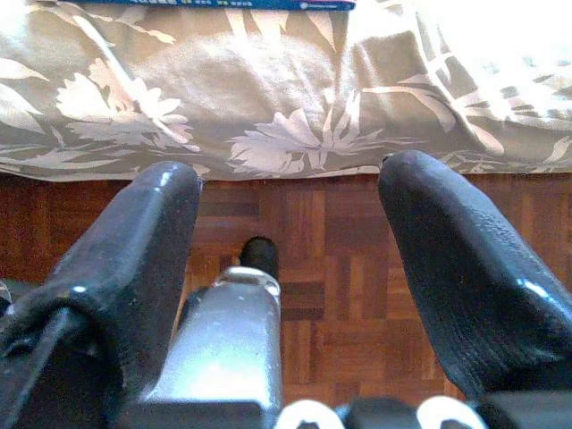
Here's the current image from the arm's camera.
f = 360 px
Determine the distance from the satiny beige sheet @ 269,98 to the spot at 307,237. Don't use digits. Answer: forty-four centimetres
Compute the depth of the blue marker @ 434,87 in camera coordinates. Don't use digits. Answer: not in this picture
